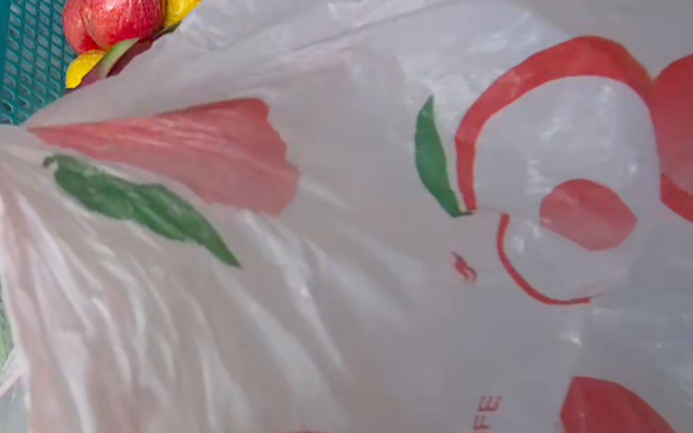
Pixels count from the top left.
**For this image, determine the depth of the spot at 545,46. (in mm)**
223 mm

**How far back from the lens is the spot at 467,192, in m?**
0.211 m

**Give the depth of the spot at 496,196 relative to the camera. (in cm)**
21.5 cm

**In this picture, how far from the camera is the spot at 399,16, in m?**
0.217 m

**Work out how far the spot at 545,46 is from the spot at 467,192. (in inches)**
2.0 in

